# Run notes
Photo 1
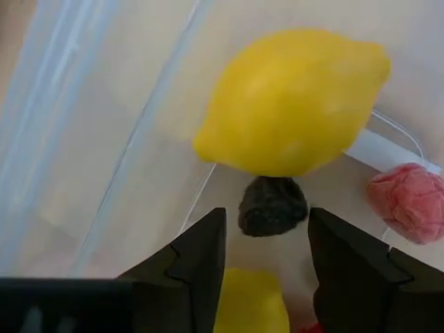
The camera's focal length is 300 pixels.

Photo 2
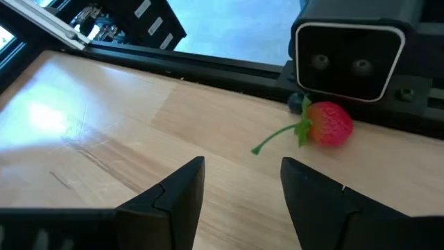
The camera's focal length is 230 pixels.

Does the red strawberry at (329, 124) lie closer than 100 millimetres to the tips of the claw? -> yes
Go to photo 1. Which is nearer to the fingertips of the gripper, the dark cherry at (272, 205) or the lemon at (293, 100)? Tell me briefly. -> The answer is the dark cherry.
